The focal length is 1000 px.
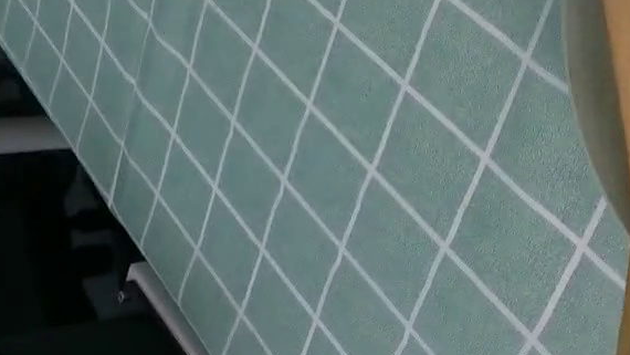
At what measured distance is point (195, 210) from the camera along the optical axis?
1.730 ft

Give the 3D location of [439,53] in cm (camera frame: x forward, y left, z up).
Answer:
(38.0, -4.7, 4.7)

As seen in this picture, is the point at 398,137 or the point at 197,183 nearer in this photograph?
the point at 398,137

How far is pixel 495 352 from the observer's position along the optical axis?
0.36m

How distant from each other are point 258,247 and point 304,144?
0.208 feet

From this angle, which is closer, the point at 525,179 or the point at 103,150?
the point at 525,179

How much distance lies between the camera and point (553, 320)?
34.3cm

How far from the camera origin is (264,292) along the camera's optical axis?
0.48 meters

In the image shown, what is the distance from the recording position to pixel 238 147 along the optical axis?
19.33 inches

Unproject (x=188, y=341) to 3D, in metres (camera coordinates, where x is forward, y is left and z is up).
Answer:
(0.540, 0.068, -0.088)

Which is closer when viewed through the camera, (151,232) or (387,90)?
(387,90)

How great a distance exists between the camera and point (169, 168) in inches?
21.54

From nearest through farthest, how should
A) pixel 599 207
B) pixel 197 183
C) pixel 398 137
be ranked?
pixel 599 207 < pixel 398 137 < pixel 197 183

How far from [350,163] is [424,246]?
54mm

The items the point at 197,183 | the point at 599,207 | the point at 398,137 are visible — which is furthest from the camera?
the point at 197,183

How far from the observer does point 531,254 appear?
349mm

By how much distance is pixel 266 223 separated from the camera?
47.4 cm

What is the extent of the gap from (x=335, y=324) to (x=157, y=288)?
0.536 ft

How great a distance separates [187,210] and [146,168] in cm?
5.0

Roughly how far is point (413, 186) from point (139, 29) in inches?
9.39

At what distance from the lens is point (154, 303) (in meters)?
0.56

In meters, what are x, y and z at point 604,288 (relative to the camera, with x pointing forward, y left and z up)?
(0.323, -0.093, -0.036)

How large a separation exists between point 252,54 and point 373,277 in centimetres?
12.9
